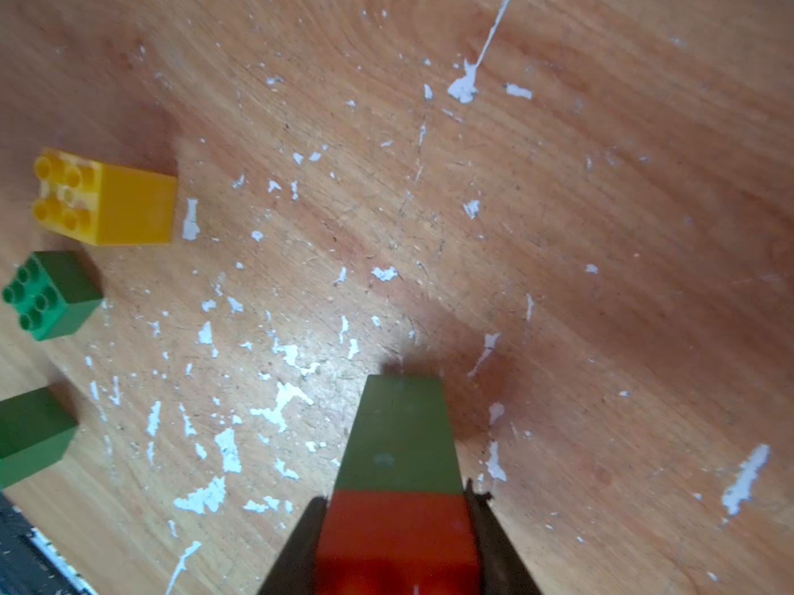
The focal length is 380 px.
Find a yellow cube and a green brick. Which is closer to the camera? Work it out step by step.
Yellow cube: pixel (104, 204), depth ≈ 15.6 cm
Green brick: pixel (54, 296), depth ≈ 19.3 cm
Compare the depths: 15.6 < 19.3
Answer: yellow cube
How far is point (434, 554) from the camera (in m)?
0.068
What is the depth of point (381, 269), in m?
0.166
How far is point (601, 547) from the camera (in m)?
0.156
